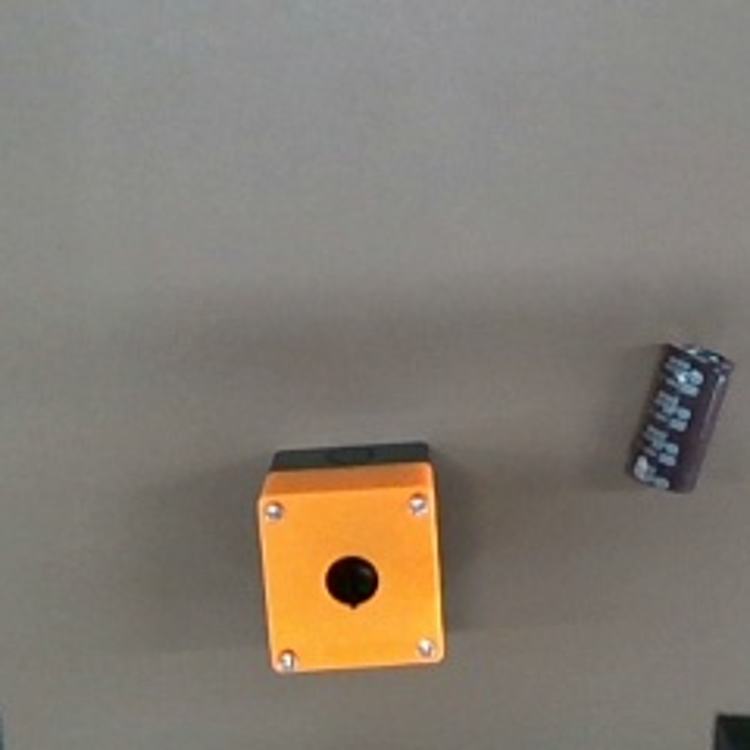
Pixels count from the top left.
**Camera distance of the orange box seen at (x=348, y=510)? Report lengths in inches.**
Roughly 19.3 in.

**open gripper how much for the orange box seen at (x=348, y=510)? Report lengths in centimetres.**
Approximately 7.2 cm.

